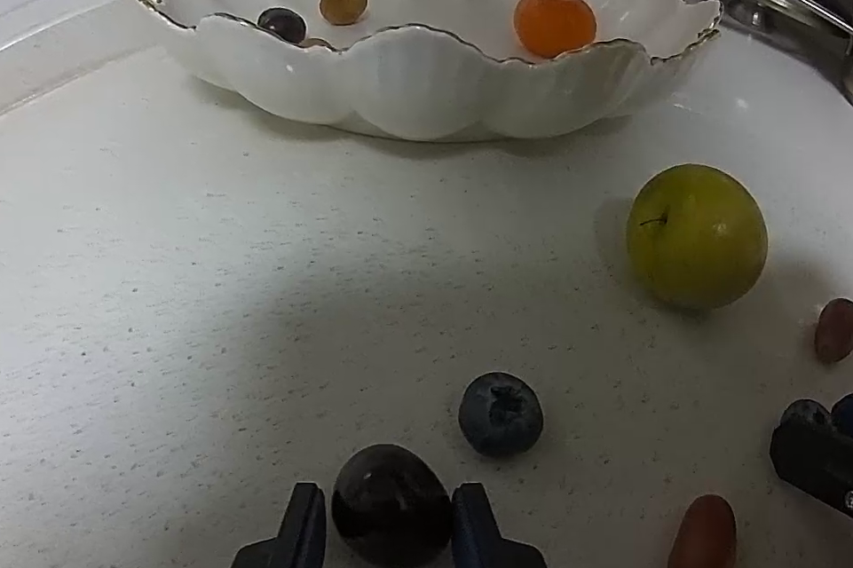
**Question:** In OpenGL-style texture coordinates with v = 0 at the bottom of the image, which has the smaller v, the green fruit located at (696, 235) or the dark round fruit located at (390, 508)?
**Answer:** The dark round fruit.

**Question:** Turn the photo upside down with a half-turn. Is the orange fruit located at (553, 23) then to the left or right of the dark round fruit located at (390, 508)?
**Answer:** Left.

**Question:** Which vertical edge of the frame is the closest one to the green fruit located at (696, 235), left or right?
**Answer:** Right.

**Question:** Suppose the dark round fruit located at (390, 508) gets carried past the green fruit located at (696, 235) to its far side. Would it go left or right across the image?
**Answer:** Right.

